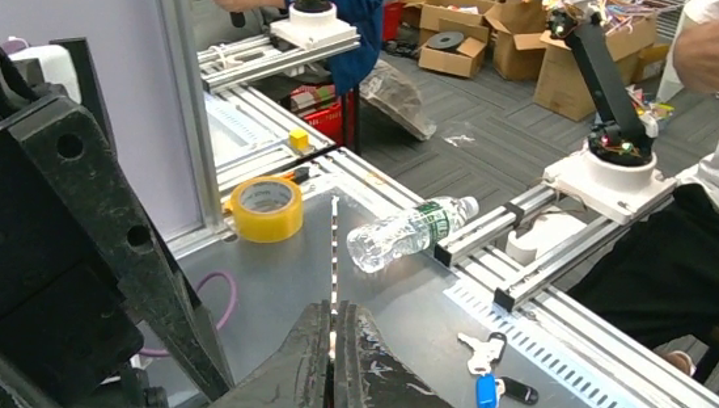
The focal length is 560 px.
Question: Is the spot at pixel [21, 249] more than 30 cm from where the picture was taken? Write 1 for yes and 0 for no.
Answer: 0

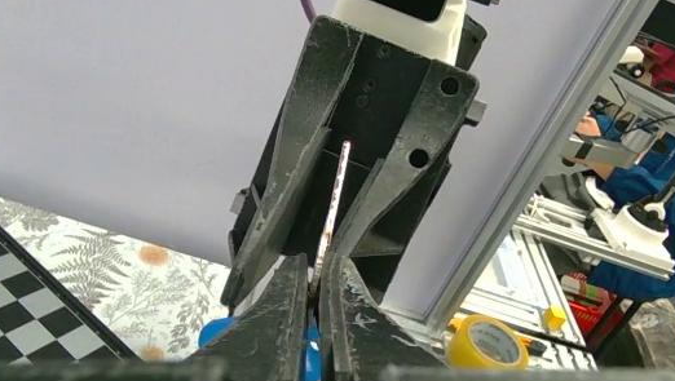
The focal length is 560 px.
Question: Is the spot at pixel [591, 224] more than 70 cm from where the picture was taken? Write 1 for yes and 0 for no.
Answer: 1

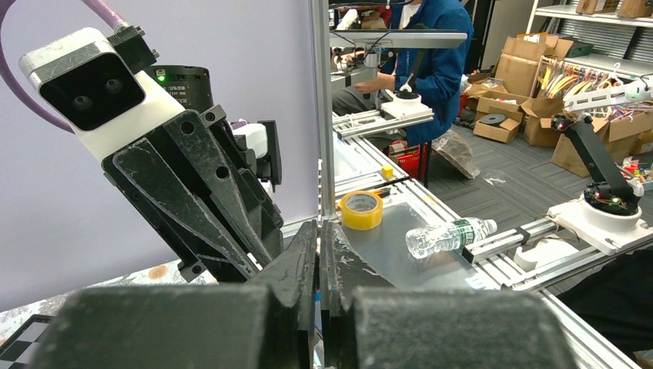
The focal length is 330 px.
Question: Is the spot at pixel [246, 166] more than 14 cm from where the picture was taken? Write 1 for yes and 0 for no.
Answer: 1

